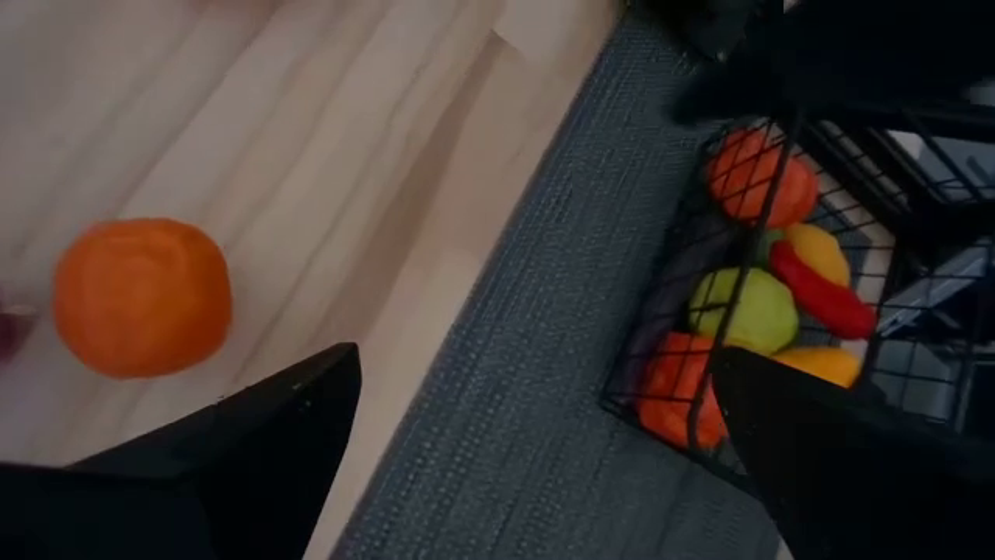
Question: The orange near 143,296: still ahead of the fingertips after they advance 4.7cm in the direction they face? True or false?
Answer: True.

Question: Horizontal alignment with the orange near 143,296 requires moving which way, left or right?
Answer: Left.

